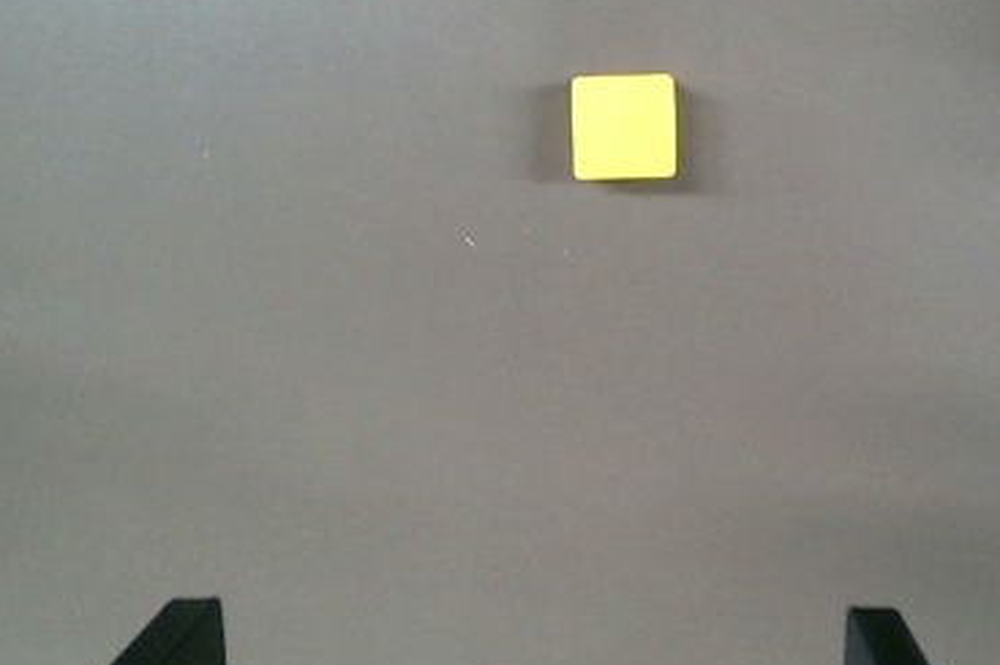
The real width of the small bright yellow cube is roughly 49 mm.
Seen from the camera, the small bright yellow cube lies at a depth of 510 mm.
